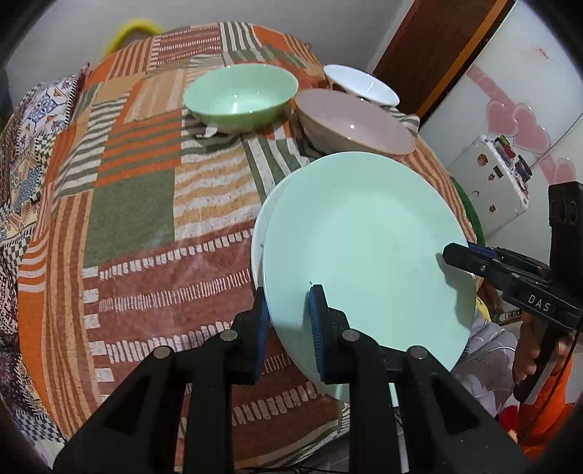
- sensor-to-green bowl at (241, 97) distance: 277 millimeters.
- camera-to-spot at (467, 183) distance: 721 millimeters.
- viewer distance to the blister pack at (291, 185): No blister pack in view.
- the spot at (292, 189) distance from the spot at (471, 222): 382 millimeters.
- nearer of the spot at (460, 111) and the patchwork cloth at (139, 204): The patchwork cloth at (139, 204).
